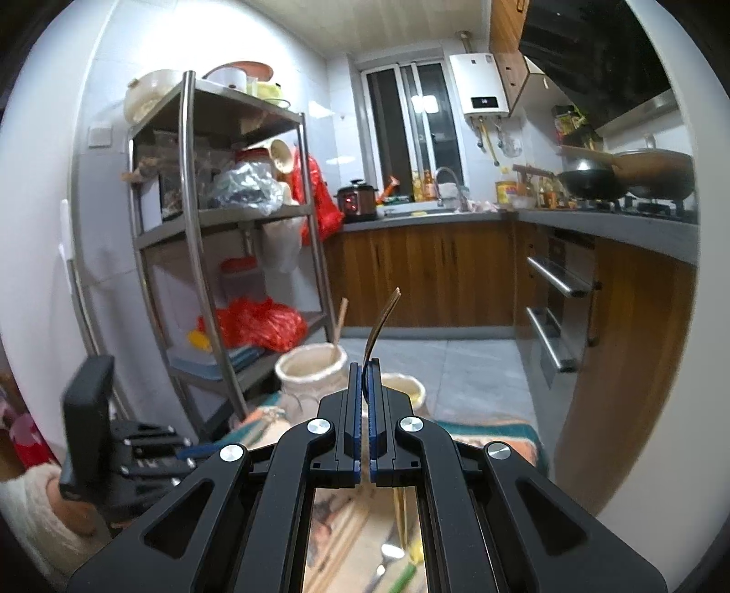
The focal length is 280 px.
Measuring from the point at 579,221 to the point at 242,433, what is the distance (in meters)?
0.770

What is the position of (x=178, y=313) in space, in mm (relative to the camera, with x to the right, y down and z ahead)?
(-658, 43, 828)

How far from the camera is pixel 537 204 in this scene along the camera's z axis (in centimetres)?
149.5

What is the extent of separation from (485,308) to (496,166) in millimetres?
1091

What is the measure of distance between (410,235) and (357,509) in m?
1.532

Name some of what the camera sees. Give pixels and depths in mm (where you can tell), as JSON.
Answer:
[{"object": "metal shelf rack", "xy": [192, 228], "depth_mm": 528}, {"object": "holder", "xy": [310, 370]}, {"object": "gold fork", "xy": [381, 322]}]

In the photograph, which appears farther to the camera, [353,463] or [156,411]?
[156,411]

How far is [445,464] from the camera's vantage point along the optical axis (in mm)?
63

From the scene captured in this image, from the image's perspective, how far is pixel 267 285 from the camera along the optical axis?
131.0cm

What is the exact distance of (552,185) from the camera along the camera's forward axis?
1383mm

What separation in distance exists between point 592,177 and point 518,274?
773mm

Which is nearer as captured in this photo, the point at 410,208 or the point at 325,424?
the point at 325,424

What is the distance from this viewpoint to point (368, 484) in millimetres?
289

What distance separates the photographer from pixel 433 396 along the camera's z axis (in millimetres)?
1237

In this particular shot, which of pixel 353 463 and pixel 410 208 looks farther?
pixel 410 208

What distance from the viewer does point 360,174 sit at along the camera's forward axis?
6.634 ft

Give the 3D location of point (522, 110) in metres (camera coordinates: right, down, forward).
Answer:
(1.086, -1.324, 1.391)

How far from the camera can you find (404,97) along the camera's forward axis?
76.11 inches
